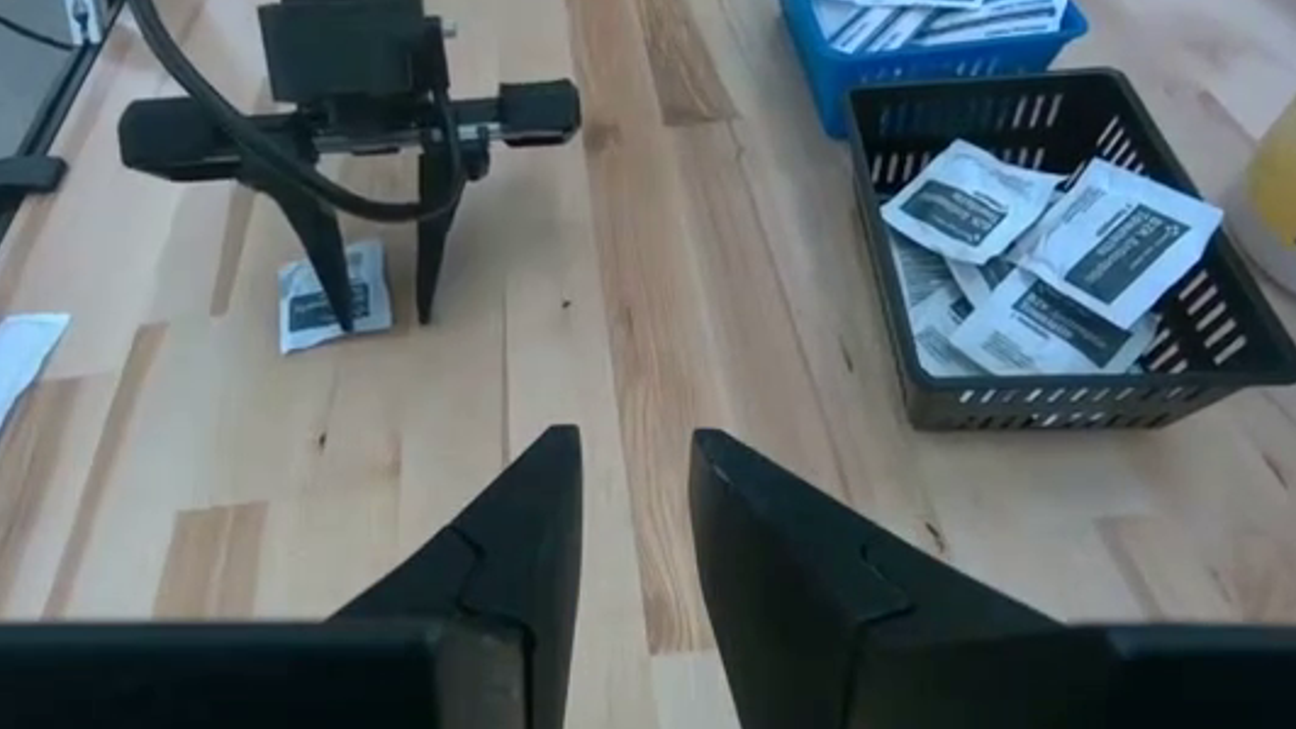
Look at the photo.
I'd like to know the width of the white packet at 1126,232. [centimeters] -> My estimate is 5.0 centimeters.
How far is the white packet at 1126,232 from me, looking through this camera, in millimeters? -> 280 millimeters.
